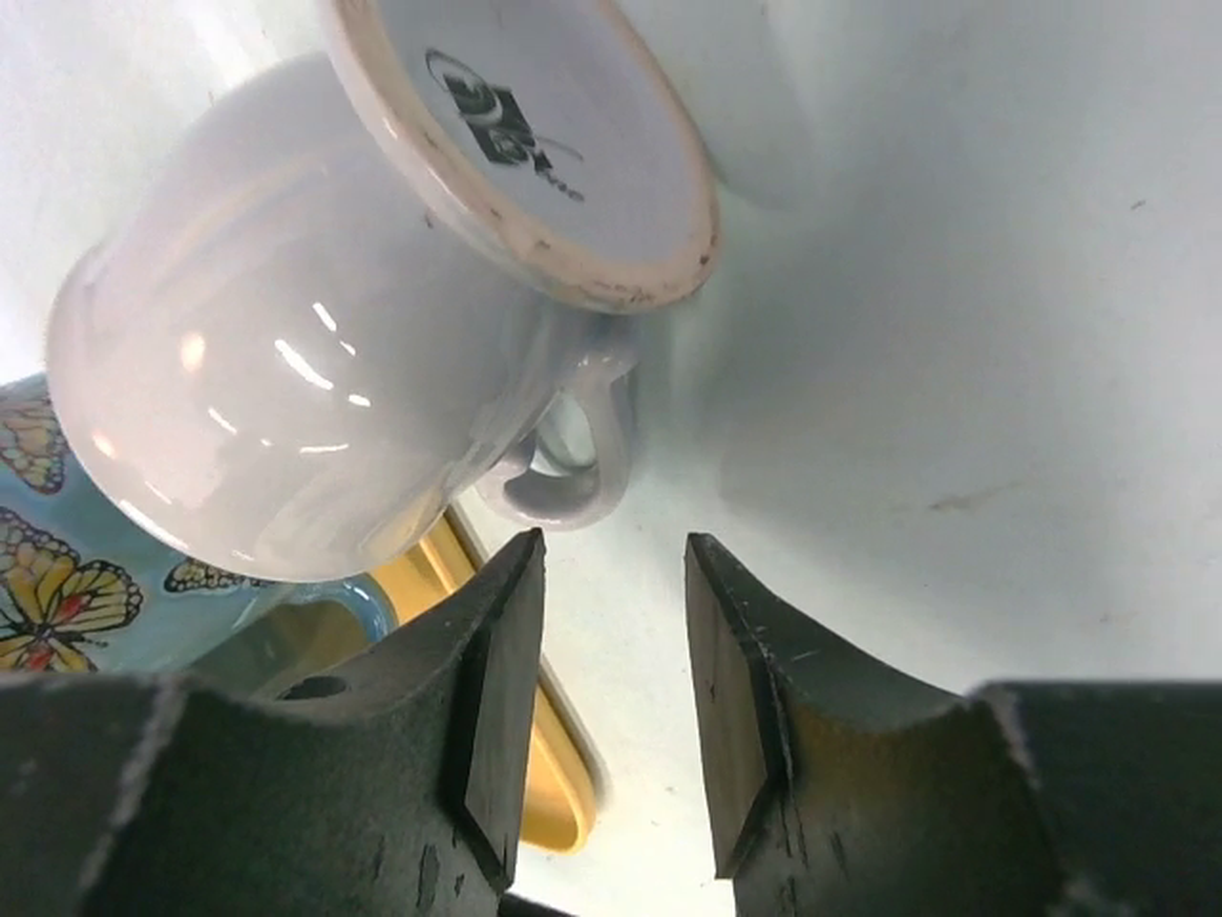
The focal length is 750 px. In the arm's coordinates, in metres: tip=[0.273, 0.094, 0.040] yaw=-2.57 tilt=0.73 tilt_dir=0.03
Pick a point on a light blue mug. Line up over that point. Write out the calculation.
Light blue mug: at (96, 597)
Where the gripper would land: (685, 491)
Gap right in the picture ≈ -0.095 m
Gap up in the picture ≈ -0.017 m
Picture right, in the arm's axes = (cos(yaw), sin(yaw)) = (cos(-2.57), sin(-2.57)) = (-0.841, -0.541)
Picture up, in the arm's axes = (-sin(yaw), cos(yaw)) = (0.541, -0.841)
Move = gap right * picture right + gap up * picture up = -0.095 * (-0.841, -0.541) + (-0.017) * (0.541, -0.841) = (0.071, 0.066) m
Goal = tip + move = (0.273, 0.094) + (0.071, 0.066) = (0.344, 0.160) m
Distance to move = sqrt(0.071^2 + 0.066^2) = 0.097 m
Lined up already (within 0.02 m)? 0.097 >= 0.02, so no
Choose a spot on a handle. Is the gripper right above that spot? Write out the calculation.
Handle: at (569, 501)
Where the gripper would land: (685, 491)
Gap right in the picture ≈ -0.023 m
Gap up in the picture ≈ -0.004 m
Picture right, in the arm's axes = (cos(yaw), sin(yaw)) = (cos(-2.57), sin(-2.57)) = (-0.841, -0.541)
Picture up, in the arm's axes = (-sin(yaw), cos(yaw)) = (0.541, -0.841)
Move = gap right * picture right + gap up * picture up = -0.023 * (-0.841, -0.541) + (-0.004) * (0.541, -0.841) = (0.017, 0.016) m
Goal = tip + move = (0.273, 0.094) + (0.017, 0.016) = (0.290, 0.110) m
Distance to move = sqrt(0.017^2 + 0.016^2) = 0.023 m
Lined up (within 0.02 m)? 0.023 >= 0.02, so no
